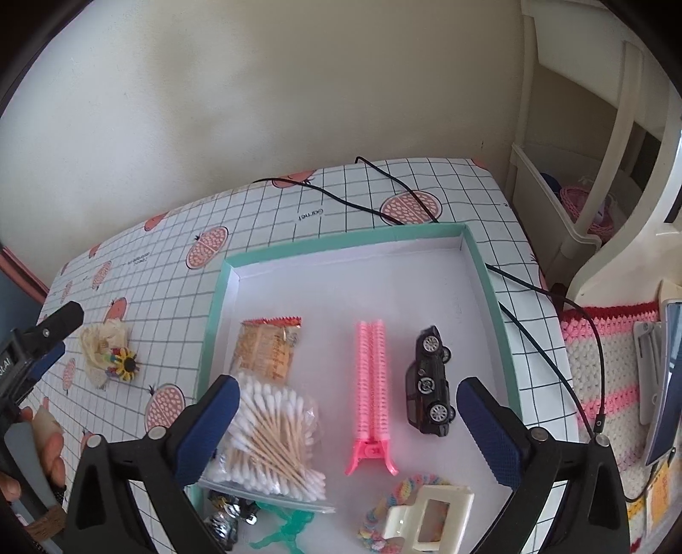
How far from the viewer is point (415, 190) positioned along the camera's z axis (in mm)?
286

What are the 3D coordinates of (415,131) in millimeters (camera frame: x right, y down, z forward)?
(109, -266, 339)

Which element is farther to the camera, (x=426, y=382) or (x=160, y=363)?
(x=160, y=363)

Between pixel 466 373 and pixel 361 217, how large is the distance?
0.19m

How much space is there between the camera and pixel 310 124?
1.113 ft

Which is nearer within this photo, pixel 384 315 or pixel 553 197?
pixel 384 315

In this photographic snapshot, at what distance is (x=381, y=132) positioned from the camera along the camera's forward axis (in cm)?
34.7

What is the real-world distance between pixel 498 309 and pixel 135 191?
677 millimetres

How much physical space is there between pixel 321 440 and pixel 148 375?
21.4 centimetres

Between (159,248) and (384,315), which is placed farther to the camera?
(159,248)

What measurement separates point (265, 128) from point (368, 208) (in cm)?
24.1

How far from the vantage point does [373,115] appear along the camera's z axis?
1.060 ft

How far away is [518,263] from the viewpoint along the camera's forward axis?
0.21 meters

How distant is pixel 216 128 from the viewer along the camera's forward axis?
330 mm

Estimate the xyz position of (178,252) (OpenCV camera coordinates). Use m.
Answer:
(-0.239, -0.068, 0.316)

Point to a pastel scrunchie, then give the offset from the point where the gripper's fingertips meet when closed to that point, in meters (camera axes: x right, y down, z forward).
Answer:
(403, 491), offset (0.034, 0.079, -0.005)

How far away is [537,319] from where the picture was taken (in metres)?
0.18

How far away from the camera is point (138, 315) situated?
0.28 m
